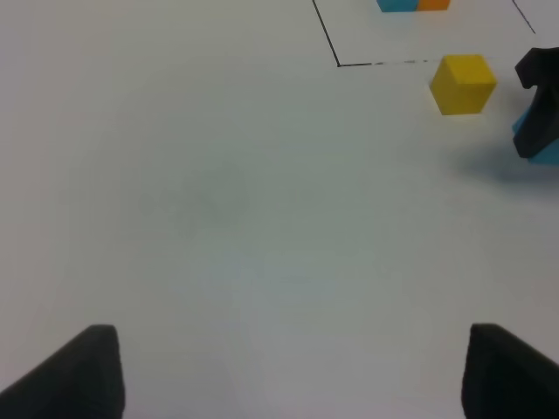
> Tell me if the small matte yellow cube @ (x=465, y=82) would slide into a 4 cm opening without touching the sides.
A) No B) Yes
A) No
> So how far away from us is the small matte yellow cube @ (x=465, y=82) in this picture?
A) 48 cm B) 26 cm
A) 48 cm
